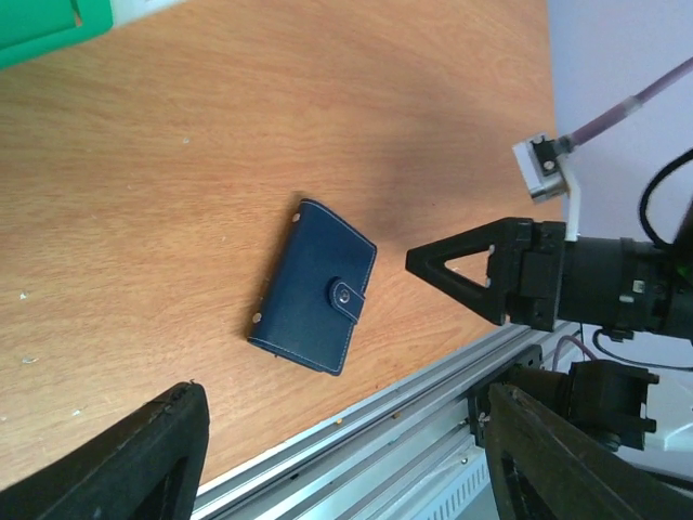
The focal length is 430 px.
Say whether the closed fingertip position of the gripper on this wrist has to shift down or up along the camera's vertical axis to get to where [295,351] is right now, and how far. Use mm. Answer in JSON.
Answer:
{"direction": "down", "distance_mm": 26}

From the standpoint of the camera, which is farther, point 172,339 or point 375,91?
point 375,91

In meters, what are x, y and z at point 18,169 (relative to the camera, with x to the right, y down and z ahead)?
(-0.145, -0.039, 0.188)

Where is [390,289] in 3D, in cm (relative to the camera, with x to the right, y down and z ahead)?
(4.2, 2.9, 37.5)

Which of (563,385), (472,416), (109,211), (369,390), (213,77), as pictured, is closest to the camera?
(472,416)

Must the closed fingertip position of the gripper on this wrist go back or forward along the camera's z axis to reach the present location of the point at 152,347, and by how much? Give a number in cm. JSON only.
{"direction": "forward", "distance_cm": 13.2}

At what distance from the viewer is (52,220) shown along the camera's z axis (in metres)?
0.197

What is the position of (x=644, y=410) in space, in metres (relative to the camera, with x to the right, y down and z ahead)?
(0.290, 0.147, 0.403)

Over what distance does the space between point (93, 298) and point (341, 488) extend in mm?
232

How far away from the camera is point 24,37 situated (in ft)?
0.535

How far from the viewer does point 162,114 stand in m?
0.235

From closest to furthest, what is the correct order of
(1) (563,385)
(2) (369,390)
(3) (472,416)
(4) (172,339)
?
(3) (472,416), (4) (172,339), (2) (369,390), (1) (563,385)

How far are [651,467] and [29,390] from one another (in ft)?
2.717

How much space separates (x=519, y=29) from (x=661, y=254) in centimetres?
48.2

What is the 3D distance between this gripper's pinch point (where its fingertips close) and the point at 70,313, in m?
0.168

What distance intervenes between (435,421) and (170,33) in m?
0.392

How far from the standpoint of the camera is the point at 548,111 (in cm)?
67.3

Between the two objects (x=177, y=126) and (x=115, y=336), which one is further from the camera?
(x=177, y=126)

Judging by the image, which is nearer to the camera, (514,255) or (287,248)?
(514,255)

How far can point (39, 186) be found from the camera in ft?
0.634

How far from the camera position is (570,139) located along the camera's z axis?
262 millimetres

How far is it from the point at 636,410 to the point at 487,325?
16.4cm

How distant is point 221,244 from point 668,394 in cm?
43.4

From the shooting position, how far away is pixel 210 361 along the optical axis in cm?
25.2

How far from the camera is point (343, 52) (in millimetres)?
340

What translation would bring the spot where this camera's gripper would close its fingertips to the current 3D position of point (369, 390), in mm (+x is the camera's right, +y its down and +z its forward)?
(22, 77, 257)

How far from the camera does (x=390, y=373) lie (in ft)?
1.222
